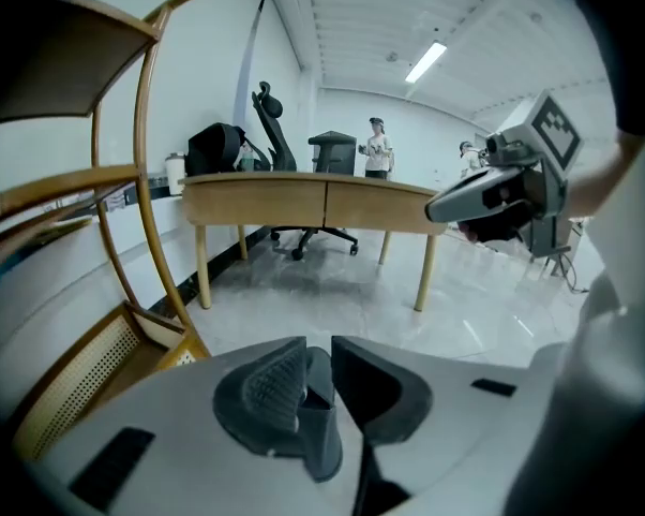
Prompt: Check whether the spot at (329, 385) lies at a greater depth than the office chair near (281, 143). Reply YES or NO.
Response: NO

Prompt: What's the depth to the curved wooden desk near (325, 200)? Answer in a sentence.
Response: It's 15.2 in away.

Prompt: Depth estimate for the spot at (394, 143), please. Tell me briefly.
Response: 113.7 in from the camera.

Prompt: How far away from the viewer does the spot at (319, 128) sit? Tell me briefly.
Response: About 108.6 in from the camera.

